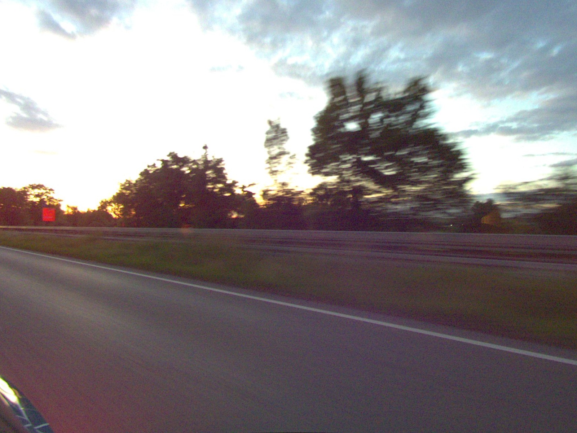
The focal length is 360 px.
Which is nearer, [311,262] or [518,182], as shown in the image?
[311,262]

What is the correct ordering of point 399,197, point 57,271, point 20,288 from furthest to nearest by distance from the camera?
point 399,197 > point 57,271 > point 20,288

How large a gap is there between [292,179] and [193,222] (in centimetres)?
1341

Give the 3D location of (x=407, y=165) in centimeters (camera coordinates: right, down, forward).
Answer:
(652, -272, 1953)

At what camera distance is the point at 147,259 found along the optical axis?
11730 mm

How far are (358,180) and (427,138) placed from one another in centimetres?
674

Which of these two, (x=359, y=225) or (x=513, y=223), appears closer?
(x=513, y=223)

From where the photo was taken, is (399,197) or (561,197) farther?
(399,197)

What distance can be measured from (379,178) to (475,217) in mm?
5563

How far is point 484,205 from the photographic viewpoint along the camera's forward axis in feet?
62.2

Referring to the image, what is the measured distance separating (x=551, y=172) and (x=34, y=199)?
88770 mm

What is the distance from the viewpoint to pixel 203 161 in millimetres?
35754

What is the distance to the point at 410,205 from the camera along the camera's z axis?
21.2 m

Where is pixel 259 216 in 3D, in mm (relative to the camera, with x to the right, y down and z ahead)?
(-2347, -5, 29866)

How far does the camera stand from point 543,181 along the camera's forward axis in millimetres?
16819

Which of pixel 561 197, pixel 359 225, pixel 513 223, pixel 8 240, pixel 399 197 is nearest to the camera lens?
pixel 561 197

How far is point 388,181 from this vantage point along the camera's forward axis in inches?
835

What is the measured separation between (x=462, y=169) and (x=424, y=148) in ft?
7.39

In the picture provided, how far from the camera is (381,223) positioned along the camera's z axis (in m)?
22.8

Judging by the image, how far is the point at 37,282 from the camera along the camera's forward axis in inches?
360

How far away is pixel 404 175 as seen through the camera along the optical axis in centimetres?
1960

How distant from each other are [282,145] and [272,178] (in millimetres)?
2701

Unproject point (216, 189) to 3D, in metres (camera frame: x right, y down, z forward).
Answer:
(-6.75, -2.48, 34.11)
